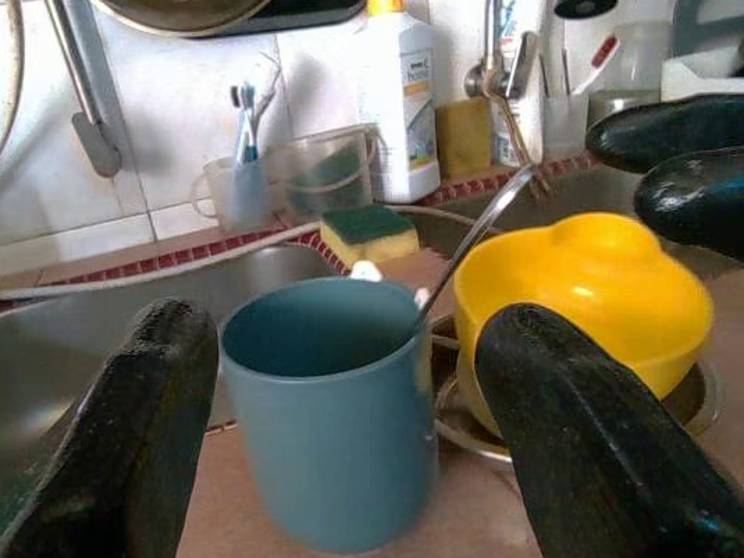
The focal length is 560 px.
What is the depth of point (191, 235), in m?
0.673
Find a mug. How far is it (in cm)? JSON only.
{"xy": [330, 405], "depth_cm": 18.6}
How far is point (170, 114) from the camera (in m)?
0.636
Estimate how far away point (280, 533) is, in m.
0.246
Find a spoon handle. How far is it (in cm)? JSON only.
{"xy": [469, 242], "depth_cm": 19.0}
